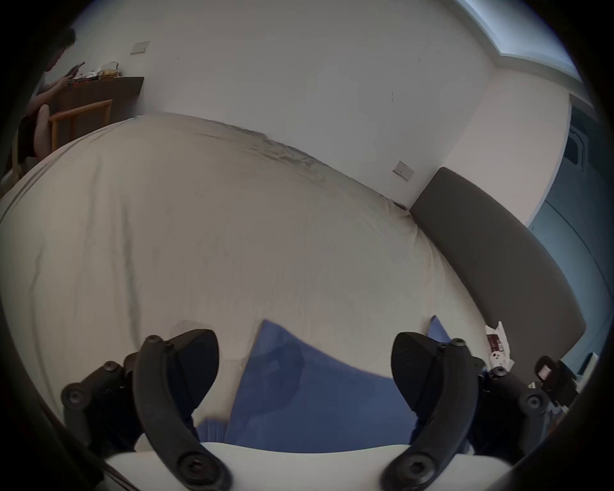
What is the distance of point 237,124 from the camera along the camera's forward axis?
0.882 meters

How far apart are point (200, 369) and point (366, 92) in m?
1.297

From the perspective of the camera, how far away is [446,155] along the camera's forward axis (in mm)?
1053

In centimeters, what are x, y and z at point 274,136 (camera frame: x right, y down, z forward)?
(-19.9, -66.3, 96.6)

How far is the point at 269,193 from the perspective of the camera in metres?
0.448

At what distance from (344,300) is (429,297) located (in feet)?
1.130

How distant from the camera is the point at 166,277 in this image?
17.7cm

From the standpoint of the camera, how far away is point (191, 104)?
73.8cm

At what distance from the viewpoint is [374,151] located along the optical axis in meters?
1.061

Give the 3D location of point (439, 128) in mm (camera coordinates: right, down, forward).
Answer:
(966, -869, 915)

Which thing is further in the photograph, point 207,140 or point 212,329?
point 207,140

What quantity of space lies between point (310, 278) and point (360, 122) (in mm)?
1090

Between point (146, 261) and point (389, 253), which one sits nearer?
point (146, 261)

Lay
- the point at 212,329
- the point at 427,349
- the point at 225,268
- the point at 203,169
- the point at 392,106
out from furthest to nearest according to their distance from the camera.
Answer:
the point at 392,106 → the point at 203,169 → the point at 225,268 → the point at 212,329 → the point at 427,349

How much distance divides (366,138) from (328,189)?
2.048 feet

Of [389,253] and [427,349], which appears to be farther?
[389,253]

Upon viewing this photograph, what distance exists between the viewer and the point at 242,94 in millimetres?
766

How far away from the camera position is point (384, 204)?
3.455ft

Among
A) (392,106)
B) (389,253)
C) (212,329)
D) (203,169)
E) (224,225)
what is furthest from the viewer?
(392,106)

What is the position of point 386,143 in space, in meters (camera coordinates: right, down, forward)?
(0.532, -0.693, 1.021)

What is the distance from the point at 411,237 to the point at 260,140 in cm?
93.3

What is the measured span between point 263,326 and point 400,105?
1.361 metres

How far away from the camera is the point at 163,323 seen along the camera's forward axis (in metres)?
0.140
